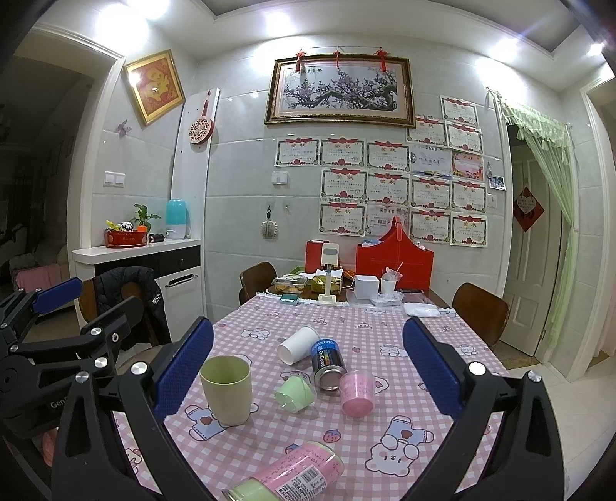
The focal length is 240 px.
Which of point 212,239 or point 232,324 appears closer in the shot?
point 232,324

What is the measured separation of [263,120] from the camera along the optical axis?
1440mm

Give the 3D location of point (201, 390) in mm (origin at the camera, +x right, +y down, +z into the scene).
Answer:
(-203, 268, 370)

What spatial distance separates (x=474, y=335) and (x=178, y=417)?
0.83 m

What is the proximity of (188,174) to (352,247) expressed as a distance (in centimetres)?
130.2

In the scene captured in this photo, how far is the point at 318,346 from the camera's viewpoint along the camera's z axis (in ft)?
1.60

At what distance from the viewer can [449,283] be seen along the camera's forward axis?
1.30 m

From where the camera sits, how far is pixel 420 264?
114.4cm

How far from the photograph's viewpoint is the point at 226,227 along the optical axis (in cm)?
157.5

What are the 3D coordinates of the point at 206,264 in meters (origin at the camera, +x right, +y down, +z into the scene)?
(-0.740, 0.094, 1.642)

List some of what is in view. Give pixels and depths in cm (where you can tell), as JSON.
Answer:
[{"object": "blue can", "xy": [326, 364], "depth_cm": 41.0}, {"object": "small green cup", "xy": [295, 393], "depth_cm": 34.1}, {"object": "white paper cup", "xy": [297, 344], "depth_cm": 50.7}, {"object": "pink cup", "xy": [357, 393], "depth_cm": 33.7}, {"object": "pink can", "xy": [293, 476]}]

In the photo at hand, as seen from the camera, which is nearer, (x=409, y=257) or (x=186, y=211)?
(x=409, y=257)

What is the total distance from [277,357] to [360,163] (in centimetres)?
120.1

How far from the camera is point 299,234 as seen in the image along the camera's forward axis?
147.3cm

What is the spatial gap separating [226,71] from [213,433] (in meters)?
2.18

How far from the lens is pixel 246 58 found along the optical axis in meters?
1.41

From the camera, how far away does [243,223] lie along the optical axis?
1.54m
